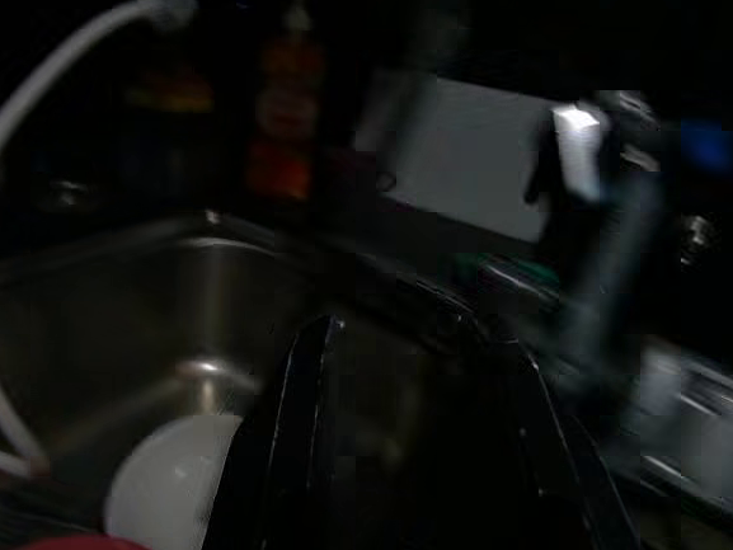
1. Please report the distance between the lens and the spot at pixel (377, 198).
About 765 millimeters from the camera.
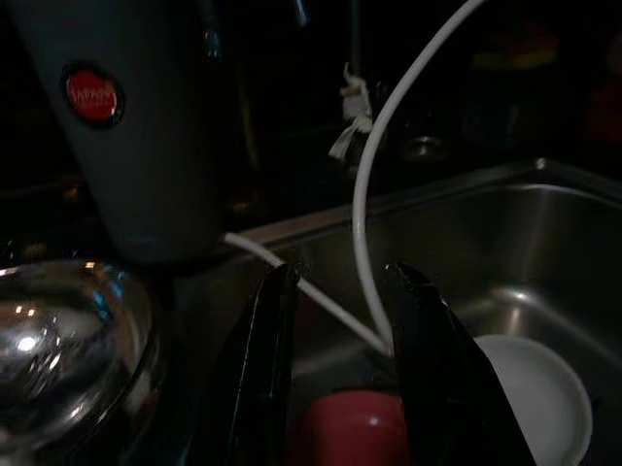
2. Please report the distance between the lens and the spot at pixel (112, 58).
About 274 millimeters from the camera.
